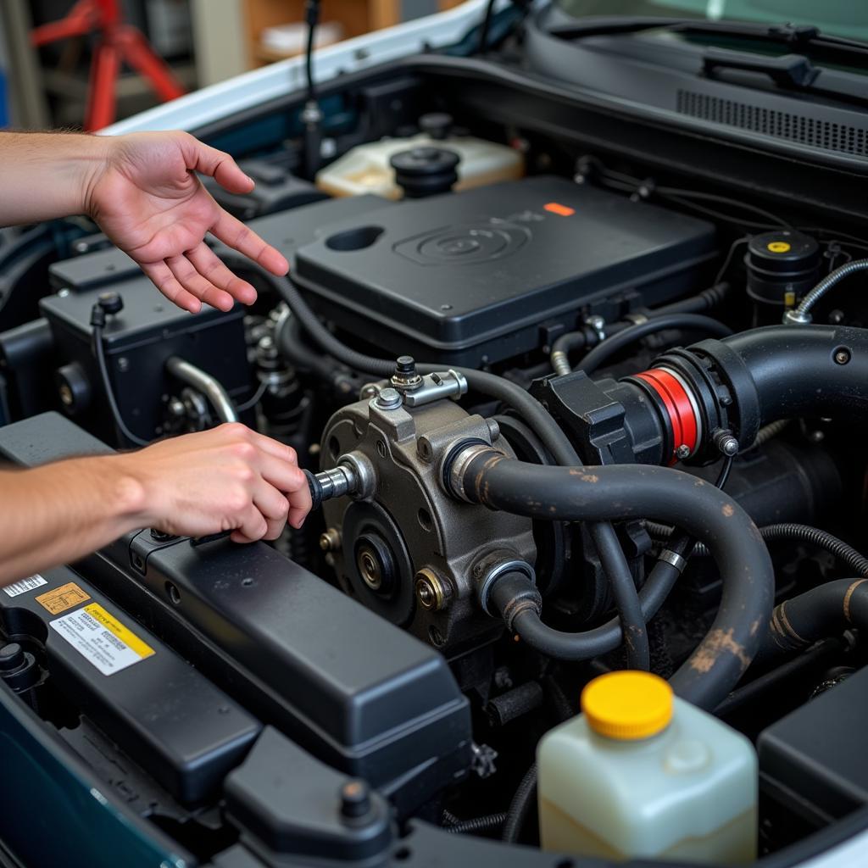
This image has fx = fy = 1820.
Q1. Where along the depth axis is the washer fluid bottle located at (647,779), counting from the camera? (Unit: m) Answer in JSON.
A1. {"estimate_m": 1.28}

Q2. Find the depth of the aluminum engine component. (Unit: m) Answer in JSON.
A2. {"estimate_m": 1.55}

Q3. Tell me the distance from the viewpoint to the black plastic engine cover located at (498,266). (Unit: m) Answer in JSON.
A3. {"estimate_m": 1.82}

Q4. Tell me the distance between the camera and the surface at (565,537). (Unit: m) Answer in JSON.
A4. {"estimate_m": 1.57}

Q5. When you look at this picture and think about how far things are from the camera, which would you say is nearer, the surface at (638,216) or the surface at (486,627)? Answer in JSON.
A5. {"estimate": "surface at (486,627)"}

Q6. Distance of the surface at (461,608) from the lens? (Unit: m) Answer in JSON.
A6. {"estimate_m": 1.55}

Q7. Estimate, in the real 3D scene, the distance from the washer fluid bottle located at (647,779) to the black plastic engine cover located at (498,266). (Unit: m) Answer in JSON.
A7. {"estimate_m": 0.69}

